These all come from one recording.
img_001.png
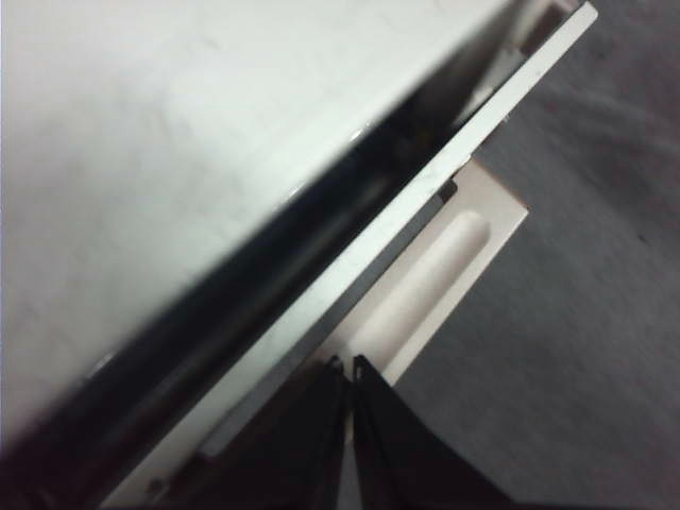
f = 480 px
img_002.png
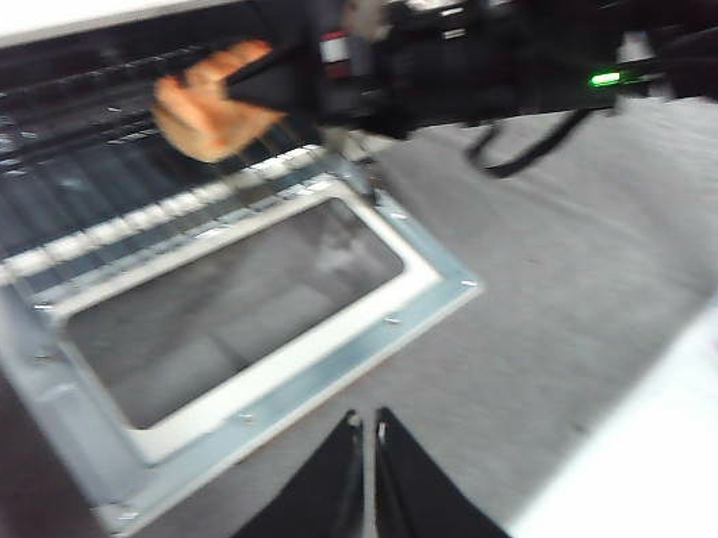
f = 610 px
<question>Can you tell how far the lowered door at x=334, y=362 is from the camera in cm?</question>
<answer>38.5</answer>
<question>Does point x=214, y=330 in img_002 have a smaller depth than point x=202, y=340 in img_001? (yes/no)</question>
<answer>no</answer>
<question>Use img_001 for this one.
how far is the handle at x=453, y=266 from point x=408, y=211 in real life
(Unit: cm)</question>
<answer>1.7</answer>
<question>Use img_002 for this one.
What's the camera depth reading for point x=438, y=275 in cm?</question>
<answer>46.4</answer>
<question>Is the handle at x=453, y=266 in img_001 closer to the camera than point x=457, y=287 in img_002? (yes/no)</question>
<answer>yes</answer>
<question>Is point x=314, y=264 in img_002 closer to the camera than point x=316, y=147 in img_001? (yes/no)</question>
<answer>no</answer>
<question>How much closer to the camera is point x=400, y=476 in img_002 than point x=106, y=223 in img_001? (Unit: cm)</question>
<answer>2.6</answer>
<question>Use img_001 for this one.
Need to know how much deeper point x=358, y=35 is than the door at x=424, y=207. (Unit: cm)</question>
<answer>2.7</answer>
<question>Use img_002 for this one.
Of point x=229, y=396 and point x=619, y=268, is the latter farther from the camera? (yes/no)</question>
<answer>yes</answer>
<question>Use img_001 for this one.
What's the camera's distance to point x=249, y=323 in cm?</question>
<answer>11.9</answer>
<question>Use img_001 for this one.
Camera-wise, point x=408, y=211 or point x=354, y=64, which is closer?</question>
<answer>point x=408, y=211</answer>
